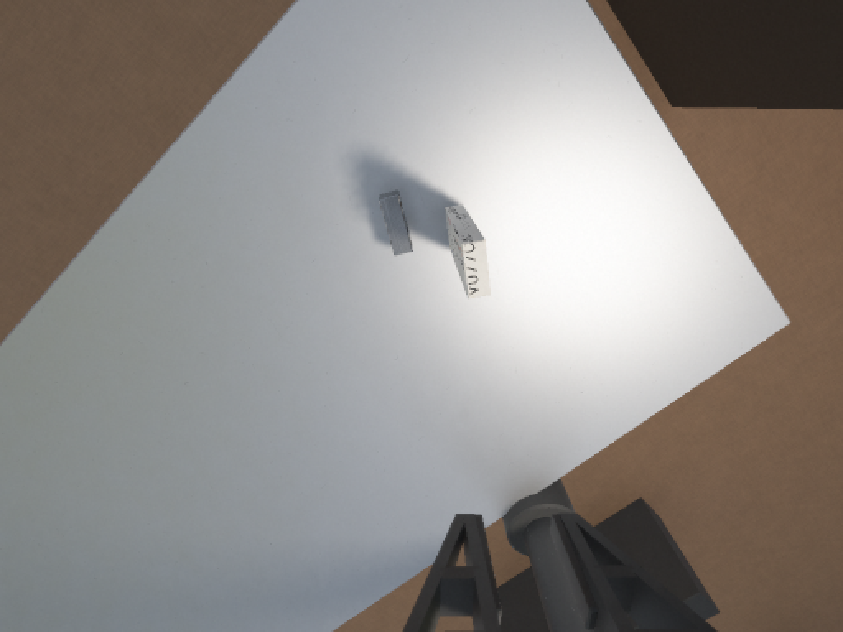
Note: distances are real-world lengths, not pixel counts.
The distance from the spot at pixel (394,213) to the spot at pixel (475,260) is 11cm.
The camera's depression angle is 66 degrees.
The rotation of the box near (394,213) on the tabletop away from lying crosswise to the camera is 77 degrees.
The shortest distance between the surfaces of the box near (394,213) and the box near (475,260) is 3cm.
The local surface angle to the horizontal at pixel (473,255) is 1 degree.
